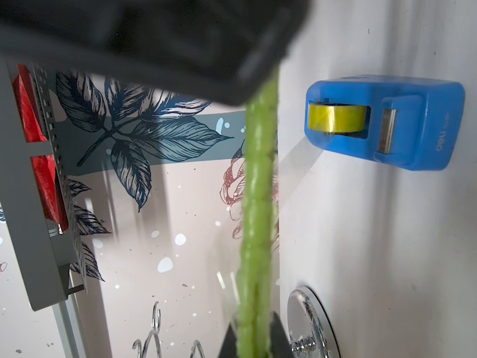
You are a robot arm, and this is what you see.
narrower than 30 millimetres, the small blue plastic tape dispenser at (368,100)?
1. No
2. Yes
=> 1
